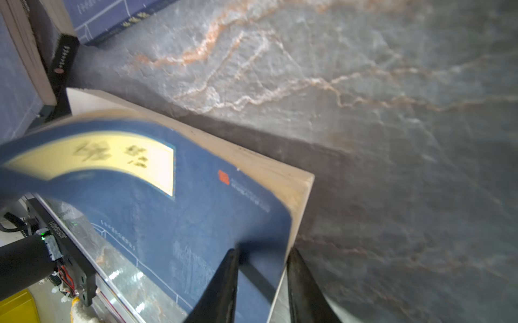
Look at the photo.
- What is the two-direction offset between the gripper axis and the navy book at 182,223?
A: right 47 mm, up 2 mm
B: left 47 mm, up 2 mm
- B
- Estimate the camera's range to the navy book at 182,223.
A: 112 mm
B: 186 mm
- A
